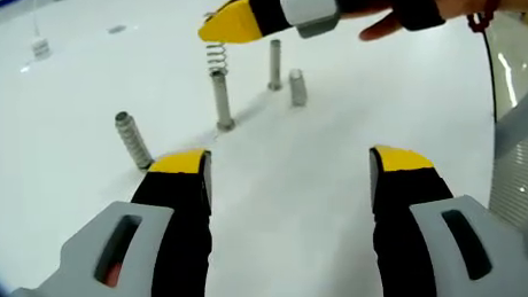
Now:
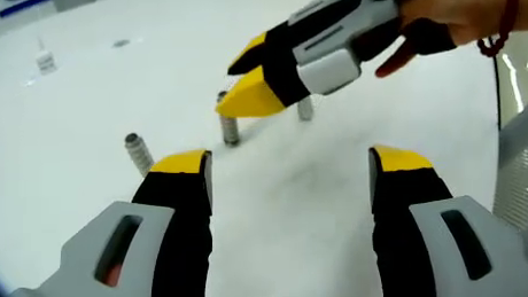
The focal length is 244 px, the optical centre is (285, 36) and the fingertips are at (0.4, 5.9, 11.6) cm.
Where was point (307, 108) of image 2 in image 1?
[301, 93]
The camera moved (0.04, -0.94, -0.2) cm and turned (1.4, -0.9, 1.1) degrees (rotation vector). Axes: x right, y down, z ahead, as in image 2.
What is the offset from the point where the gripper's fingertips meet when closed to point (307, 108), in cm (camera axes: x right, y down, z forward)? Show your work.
Same point in image 1: (301, 93)
Lens distortion: small
Without the rotation = (301, 93) rotated by (-1.4, 0.9, -1.1) degrees = (306, 99)
Disparity in y = 99 − 108 = -9 px, too small to triangulate
Estimated depth ≈ 25.2 cm
Right of the camera ≈ 2.4 cm
Down from the camera ≈ 7.7 cm
From the fingertips = (right, down, depth) − fingertips = (2.4, 7.7, 25.2) − (0.4, 5.9, 11.6) = (2.0, 1.8, 13.6) cm
Would the fingertips close on that exact spot? no
